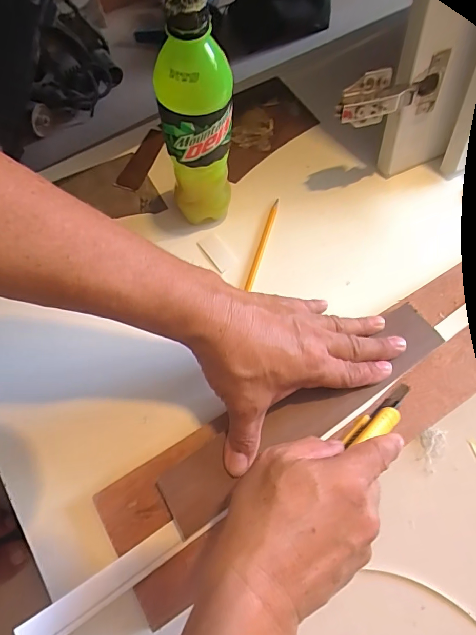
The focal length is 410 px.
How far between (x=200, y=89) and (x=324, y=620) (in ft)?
1.696

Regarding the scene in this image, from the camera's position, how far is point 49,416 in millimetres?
390

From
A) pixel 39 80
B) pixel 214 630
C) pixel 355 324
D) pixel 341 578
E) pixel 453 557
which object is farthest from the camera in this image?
pixel 39 80

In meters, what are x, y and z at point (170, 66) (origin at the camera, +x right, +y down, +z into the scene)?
(-0.050, -0.185, 0.300)

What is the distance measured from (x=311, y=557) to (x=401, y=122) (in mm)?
422

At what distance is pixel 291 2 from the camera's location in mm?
695

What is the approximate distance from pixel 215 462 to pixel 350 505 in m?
0.122

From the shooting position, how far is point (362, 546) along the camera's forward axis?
24.3cm

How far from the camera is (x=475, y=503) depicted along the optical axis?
0.473 m

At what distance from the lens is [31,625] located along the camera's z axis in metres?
0.271

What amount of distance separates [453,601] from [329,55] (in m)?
0.695

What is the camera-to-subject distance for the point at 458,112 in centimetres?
45.5

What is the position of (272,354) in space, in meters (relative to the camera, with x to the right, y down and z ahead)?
(0.024, 0.026, 0.288)

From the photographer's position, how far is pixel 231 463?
1.064 ft

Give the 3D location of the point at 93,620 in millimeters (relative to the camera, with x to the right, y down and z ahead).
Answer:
(-112, 235, 316)

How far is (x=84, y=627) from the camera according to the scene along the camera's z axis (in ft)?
1.032

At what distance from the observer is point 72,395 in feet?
1.303

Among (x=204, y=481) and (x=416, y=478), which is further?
(x=416, y=478)

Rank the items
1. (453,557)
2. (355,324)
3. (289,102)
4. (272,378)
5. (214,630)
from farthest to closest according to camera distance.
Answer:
(289,102), (453,557), (355,324), (272,378), (214,630)

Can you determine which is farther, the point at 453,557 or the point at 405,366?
the point at 453,557

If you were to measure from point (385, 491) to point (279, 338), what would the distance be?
29.2 centimetres

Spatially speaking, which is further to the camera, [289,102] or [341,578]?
[289,102]

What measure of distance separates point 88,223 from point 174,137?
0.153m
